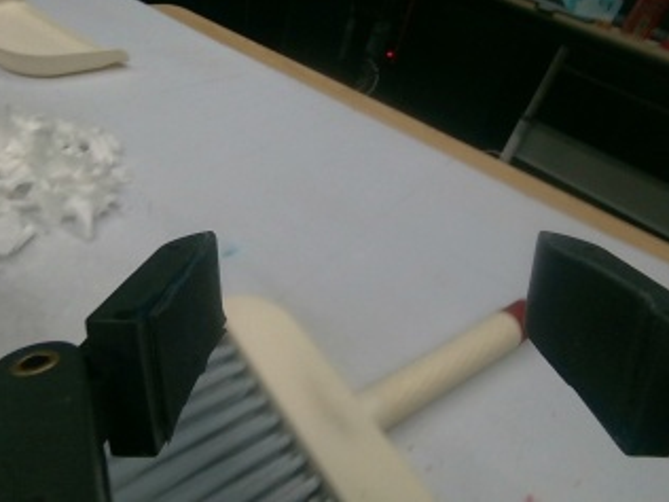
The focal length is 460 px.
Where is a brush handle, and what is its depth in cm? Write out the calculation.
Location: (405, 390)
Opposite edges: (439, 348), (459, 383)
Size in pixels = √((459 - 439)² + (383 - 348)²) = 40 px
Real size ≈ 2.0 cm
Distance from the camera = focal length · real size / size in pixels = 460 · 2.0 / 40 = 23.0 cm
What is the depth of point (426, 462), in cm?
20.7
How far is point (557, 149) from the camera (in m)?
1.558
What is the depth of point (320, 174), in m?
0.373
